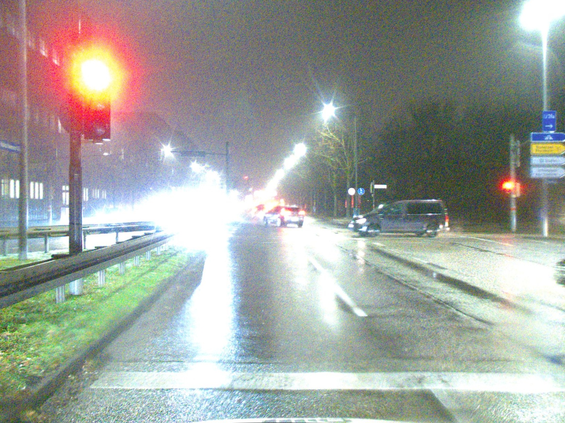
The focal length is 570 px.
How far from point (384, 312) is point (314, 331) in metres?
1.71

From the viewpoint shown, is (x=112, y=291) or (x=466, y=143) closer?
(x=112, y=291)

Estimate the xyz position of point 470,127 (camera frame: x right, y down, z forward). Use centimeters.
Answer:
(1825, -780, 5545)

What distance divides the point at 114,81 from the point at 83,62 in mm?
571

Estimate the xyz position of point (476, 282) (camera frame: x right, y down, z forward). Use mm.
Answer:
(4023, 1393, 11835)

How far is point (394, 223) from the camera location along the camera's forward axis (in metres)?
27.5

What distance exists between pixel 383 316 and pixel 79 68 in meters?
5.76

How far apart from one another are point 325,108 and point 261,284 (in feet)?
142

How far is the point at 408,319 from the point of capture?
8.09 metres

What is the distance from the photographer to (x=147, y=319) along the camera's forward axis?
7768 millimetres

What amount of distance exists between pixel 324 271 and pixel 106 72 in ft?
23.1

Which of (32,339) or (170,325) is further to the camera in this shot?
(170,325)

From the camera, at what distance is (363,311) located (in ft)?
28.4

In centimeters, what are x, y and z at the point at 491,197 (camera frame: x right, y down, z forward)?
(1900, -124, 5212)

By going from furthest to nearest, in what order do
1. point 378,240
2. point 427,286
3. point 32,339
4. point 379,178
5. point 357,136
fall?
point 357,136 > point 379,178 > point 378,240 > point 427,286 > point 32,339

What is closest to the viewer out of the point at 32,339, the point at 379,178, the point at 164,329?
the point at 32,339

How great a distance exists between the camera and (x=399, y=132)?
75433 millimetres

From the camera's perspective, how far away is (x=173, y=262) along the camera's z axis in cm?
1343

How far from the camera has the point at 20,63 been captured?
42.6 ft

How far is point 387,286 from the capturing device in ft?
38.3

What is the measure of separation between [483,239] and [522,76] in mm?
7657

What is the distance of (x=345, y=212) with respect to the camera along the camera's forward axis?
53172 millimetres
